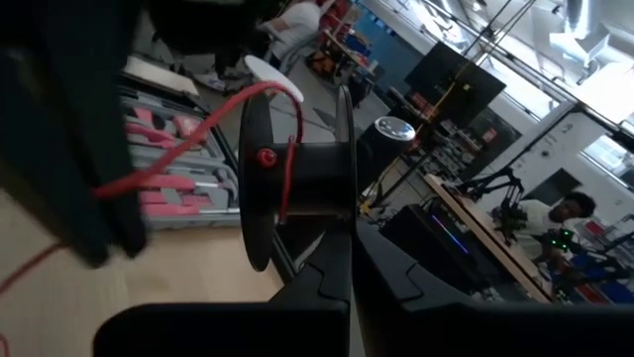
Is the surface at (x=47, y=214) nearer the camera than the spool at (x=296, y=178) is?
yes
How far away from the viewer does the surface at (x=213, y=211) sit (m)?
0.460 metres
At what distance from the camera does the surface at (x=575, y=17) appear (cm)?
323.6 centimetres
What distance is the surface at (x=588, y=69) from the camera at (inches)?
143.0 inches
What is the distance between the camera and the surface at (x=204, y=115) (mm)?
650 millimetres
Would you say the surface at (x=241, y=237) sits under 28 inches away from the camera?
yes
